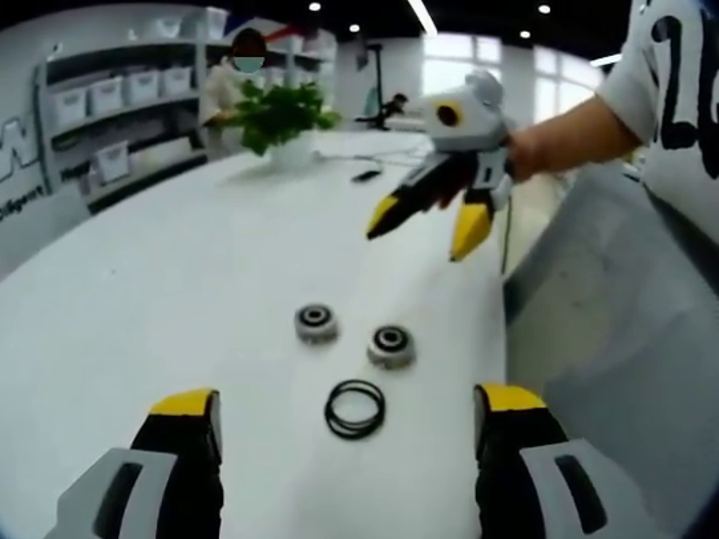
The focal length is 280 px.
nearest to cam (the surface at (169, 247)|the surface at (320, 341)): surface at (320, 341)
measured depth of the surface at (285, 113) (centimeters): 72.0
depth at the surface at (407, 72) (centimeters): 391.0
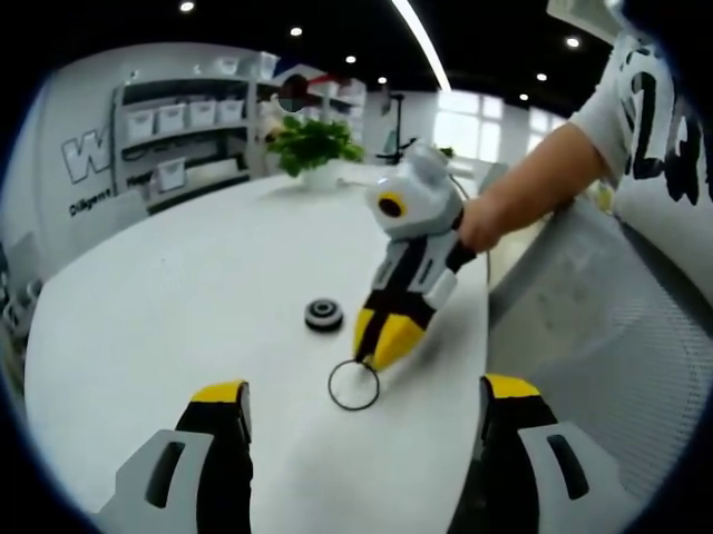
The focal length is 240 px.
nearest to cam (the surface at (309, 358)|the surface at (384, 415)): surface at (384, 415)
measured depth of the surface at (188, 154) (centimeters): 184.7
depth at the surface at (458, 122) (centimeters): 376.1
